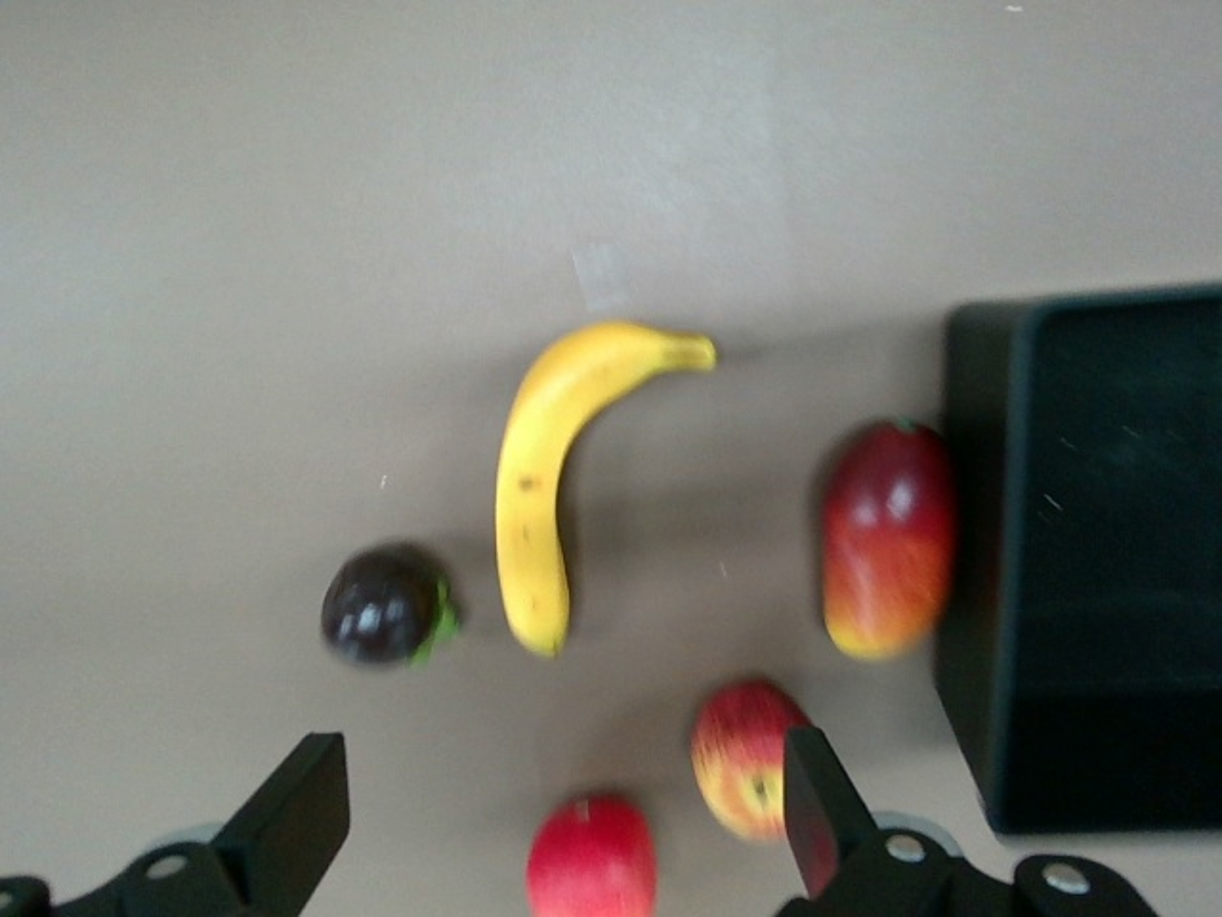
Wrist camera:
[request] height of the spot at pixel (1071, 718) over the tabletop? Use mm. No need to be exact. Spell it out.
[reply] twenty-four millimetres
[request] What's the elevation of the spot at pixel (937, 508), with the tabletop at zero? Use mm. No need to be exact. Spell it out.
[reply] fifty-five millimetres
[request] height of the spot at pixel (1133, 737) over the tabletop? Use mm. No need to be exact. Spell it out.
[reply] forty-one millimetres
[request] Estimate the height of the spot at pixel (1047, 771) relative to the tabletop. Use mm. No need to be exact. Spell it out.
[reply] sixty-two millimetres
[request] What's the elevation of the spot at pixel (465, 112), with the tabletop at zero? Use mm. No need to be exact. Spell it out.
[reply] zero millimetres
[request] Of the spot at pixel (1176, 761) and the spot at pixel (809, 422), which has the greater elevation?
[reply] the spot at pixel (1176, 761)
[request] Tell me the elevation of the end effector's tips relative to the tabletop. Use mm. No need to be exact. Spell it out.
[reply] two hundred thirty-six millimetres
